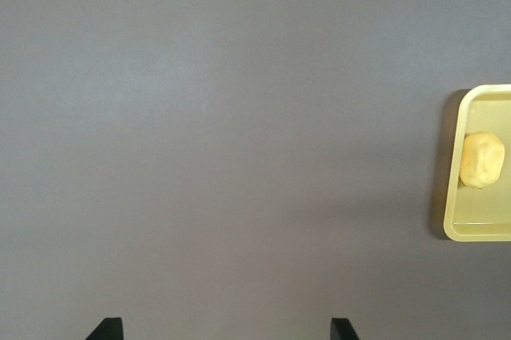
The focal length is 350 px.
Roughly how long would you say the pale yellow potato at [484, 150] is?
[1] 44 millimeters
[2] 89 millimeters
[2] 89 millimeters
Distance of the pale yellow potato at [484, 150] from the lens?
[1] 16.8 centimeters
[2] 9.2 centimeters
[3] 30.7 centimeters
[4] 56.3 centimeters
[4] 56.3 centimeters
